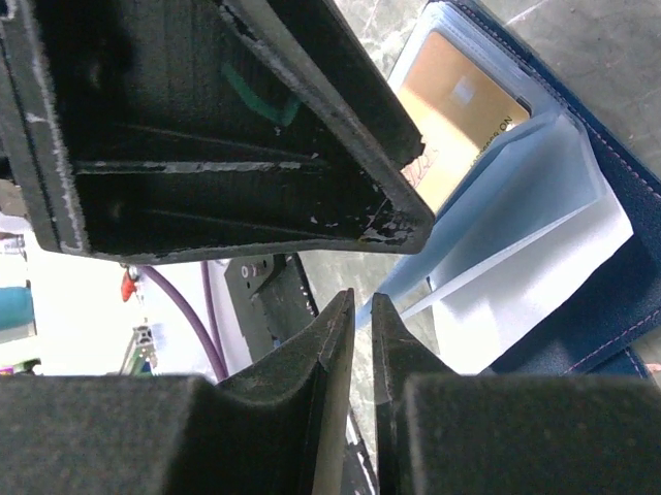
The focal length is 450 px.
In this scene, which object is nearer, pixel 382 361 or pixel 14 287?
pixel 382 361

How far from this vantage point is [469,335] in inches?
7.55

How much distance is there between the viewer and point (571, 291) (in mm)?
149

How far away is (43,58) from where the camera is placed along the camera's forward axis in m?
0.076

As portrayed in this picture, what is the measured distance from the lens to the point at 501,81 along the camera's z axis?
15.4 cm

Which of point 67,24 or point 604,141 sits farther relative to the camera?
point 604,141

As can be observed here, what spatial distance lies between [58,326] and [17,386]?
7.910 ft

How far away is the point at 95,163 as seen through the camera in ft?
0.295

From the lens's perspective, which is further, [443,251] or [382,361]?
[443,251]

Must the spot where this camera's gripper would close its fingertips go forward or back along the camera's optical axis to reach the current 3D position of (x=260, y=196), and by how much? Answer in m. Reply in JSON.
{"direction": "back", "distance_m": 0.040}

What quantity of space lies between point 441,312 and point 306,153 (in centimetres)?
13.3

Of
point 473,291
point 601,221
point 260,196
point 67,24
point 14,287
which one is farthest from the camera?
point 14,287

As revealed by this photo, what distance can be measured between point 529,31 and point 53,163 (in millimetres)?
160

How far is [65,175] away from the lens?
0.089 meters

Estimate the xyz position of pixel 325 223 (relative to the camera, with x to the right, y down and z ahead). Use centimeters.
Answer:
(-0.1, -0.6, 11.4)

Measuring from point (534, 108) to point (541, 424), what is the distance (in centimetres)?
14.5

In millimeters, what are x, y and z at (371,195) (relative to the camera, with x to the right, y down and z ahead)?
(10, -13, 108)

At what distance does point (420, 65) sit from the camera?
17.6 centimetres

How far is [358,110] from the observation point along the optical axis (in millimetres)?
142

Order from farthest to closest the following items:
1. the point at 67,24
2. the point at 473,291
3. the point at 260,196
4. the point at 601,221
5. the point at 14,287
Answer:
the point at 14,287 → the point at 473,291 → the point at 601,221 → the point at 260,196 → the point at 67,24

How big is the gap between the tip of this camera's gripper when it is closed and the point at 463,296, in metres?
0.062

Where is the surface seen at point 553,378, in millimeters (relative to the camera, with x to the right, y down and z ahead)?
(17, 10, 32)

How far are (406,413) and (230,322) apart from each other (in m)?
0.439

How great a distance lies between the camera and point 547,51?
155 millimetres

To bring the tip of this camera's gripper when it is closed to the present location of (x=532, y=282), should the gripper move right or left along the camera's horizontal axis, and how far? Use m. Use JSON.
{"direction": "right", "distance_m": 0.064}

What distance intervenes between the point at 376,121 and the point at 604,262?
0.089m

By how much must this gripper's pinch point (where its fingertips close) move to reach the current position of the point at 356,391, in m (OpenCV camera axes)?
(0.006, 0.073, 0.133)
